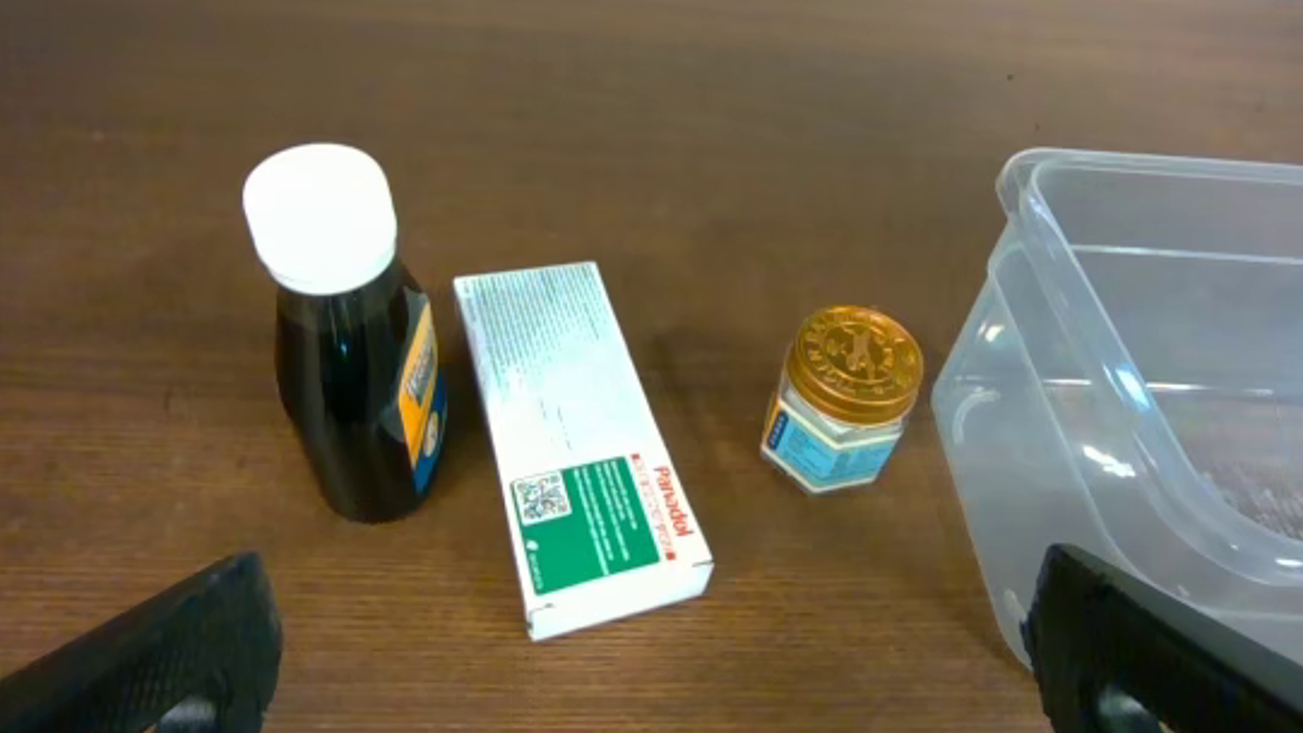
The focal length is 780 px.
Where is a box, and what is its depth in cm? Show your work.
Position in the image: (614, 556)
Opposite edges: (496, 459), (656, 425)
Apparent size = √((656 - 496)² + (459 - 425)²) = 164 px
Real size ≈ 4.7 cm
Distance from the camera = focal length · real size / apparent size = 780 · 4.7 / 164 = 22.4 cm
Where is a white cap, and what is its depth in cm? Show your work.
Position in the image: (318, 210)
Opposite edges: (302, 147), (341, 291)
Apparent size = √((341 - 302)² + (291 - 147)²) = 149 px
Real size ≈ 3.4 cm
Distance from the camera = focal length · real size / apparent size = 780 · 3.4 / 149 = 17.8 cm
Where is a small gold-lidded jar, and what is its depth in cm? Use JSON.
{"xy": [847, 388], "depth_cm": 22.6}
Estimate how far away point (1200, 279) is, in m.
0.259
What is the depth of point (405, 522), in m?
0.235
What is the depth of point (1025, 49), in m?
0.499
